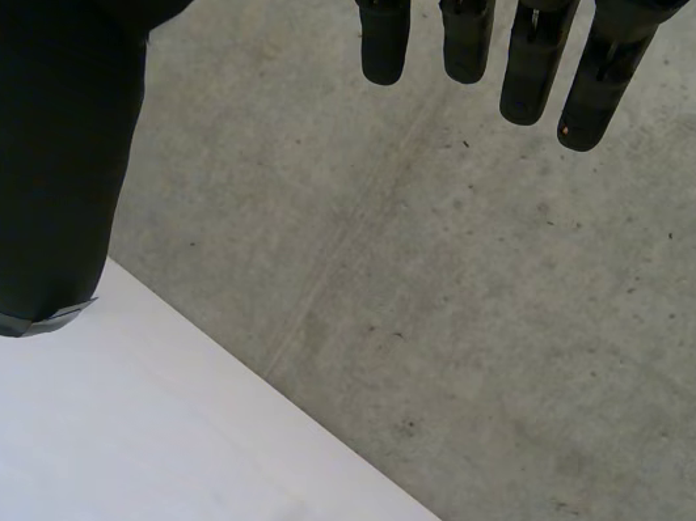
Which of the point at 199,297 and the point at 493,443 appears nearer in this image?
the point at 493,443

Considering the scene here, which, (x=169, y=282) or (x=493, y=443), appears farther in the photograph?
(x=169, y=282)

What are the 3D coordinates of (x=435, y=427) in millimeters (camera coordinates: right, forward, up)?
(114, 661, -216)

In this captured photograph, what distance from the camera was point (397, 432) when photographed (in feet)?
2.225

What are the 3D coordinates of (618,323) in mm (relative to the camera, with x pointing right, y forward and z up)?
(317, 593, -75)

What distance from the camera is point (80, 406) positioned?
477 millimetres

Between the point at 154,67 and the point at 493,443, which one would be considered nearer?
the point at 493,443

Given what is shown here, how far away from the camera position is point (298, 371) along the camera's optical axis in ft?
2.402

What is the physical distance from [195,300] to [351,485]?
365 mm

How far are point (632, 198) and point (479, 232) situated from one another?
7.15 inches

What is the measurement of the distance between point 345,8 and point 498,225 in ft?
1.243

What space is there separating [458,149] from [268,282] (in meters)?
0.324

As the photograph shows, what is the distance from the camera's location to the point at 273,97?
766 mm

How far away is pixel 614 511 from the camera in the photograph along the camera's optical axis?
1.920 ft

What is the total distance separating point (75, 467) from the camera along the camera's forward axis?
0.407 m

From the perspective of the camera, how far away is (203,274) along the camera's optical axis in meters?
0.793

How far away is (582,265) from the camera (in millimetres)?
610

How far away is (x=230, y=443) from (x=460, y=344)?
0.302 meters

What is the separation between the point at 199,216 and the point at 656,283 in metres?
0.629

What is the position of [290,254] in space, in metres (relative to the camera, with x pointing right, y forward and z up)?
(-0.082, 0.744, 0.008)

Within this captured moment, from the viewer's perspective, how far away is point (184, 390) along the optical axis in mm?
599
